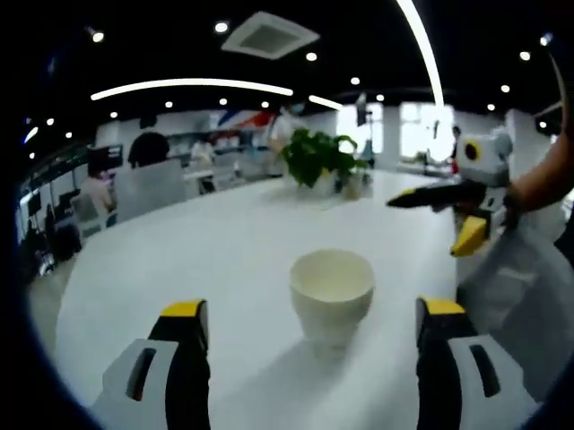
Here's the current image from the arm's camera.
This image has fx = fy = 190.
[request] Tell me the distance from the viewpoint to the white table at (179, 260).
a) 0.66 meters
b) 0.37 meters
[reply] b
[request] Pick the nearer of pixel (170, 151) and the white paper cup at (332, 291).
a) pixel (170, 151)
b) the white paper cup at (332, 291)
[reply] b
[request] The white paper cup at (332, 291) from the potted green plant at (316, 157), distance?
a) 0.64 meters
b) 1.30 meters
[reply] a
